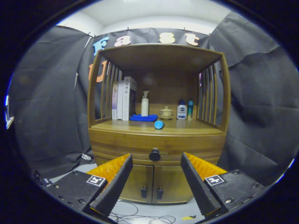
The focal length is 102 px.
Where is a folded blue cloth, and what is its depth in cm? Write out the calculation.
Location: (143, 118)
Opposite edges: (130, 117), (157, 117)
Span in the image = 157 - 130 = 27 px
True span ≈ 16.0 cm
Distance = focal length × true span / span in the image = 102 × 16.0 / 27 = 60.4 cm
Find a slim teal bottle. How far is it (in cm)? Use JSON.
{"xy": [190, 109], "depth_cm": 65.3}
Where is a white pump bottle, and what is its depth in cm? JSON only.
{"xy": [145, 104], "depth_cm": 66.0}
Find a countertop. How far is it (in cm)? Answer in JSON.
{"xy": [173, 126], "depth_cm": 45.5}
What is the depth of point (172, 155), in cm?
34.3
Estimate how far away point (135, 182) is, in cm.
36.2
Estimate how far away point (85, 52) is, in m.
0.740
